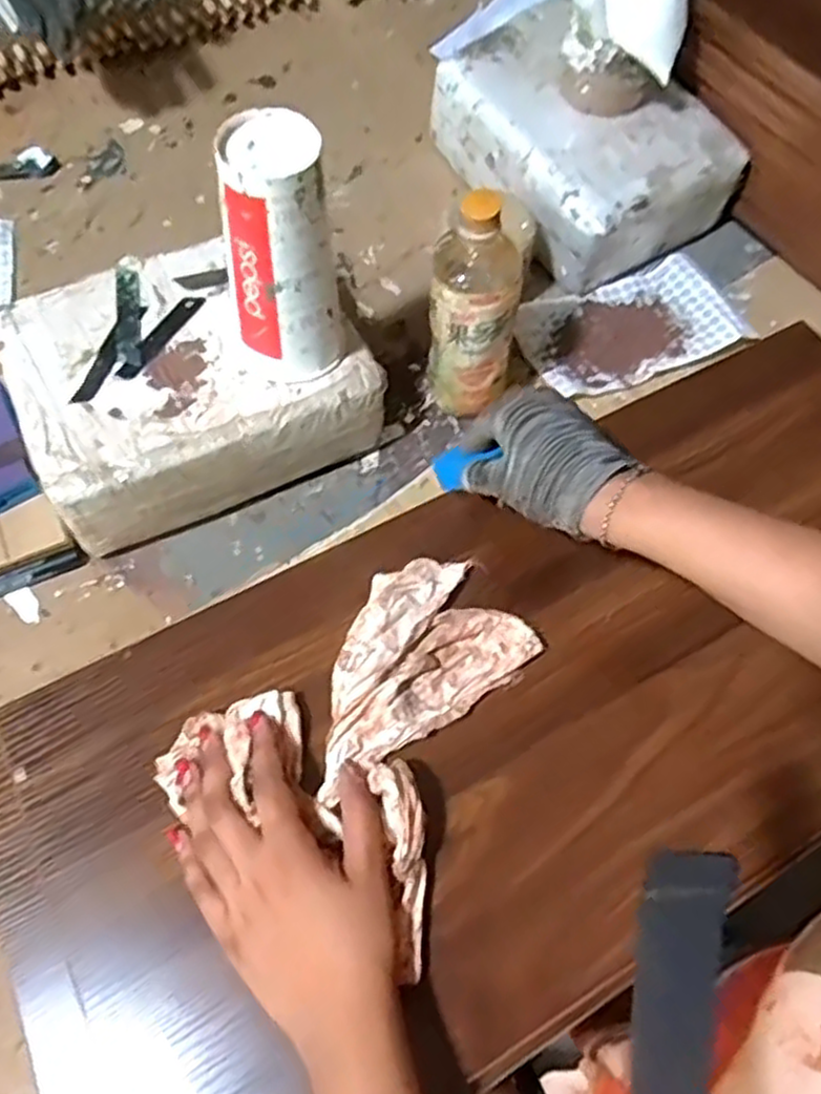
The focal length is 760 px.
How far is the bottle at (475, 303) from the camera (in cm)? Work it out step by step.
Edge pixels: (479, 189), (472, 418)
Actual span ≈ 19.2 cm
Apparent span = sqrt((479 - 472)^2 + (418 - 189)^2) = 229 px
Distance from the camera = focal length * actual span / apparent span = 760 * 19.2 / 229 = 63.7 cm
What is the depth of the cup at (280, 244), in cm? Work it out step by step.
Edge pixels: (263, 109), (296, 382)
Actual span ≈ 19.5 cm
Apparent span = sqrt((296 - 263)^2 + (382 - 109)^2) = 275 px
Distance from the camera = focal length * actual span / apparent span = 760 * 19.5 / 275 = 53.9 cm
